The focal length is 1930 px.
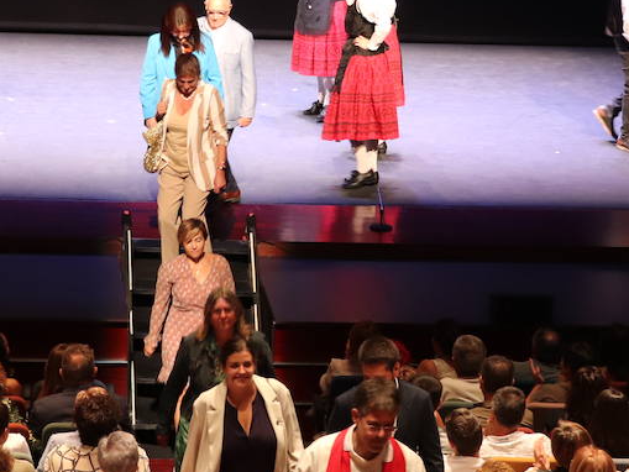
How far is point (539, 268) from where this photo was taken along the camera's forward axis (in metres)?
10.1

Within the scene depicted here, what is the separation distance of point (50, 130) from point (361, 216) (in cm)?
271

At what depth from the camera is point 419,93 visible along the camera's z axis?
45.8 ft

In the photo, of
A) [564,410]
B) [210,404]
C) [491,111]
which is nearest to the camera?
[210,404]

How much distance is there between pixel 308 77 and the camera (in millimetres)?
14589

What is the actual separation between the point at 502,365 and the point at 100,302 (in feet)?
9.39

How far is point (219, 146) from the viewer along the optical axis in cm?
892

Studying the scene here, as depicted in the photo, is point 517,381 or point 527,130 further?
point 527,130

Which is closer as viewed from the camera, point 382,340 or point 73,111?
point 382,340

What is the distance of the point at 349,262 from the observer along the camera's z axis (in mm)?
9931

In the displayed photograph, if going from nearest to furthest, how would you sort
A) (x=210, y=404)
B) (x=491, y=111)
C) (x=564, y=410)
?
(x=210, y=404) < (x=564, y=410) < (x=491, y=111)

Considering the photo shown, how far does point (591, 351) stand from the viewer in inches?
314

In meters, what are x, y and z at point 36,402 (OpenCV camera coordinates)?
(-1.05, 0.63, 7.27)

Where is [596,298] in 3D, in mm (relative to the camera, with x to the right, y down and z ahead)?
(1457, 323, 10011)

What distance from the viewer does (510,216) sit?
409 inches

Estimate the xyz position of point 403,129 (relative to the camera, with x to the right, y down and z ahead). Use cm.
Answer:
(58, -70, 1263)

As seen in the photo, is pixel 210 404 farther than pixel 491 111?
No

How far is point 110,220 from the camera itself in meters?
9.95

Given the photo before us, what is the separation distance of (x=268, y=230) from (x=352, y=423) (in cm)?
428

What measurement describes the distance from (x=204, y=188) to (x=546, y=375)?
1848 mm

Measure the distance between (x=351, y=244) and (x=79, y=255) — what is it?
4.50 ft

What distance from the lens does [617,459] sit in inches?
261

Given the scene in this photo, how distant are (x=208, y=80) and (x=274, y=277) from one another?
43.1 inches
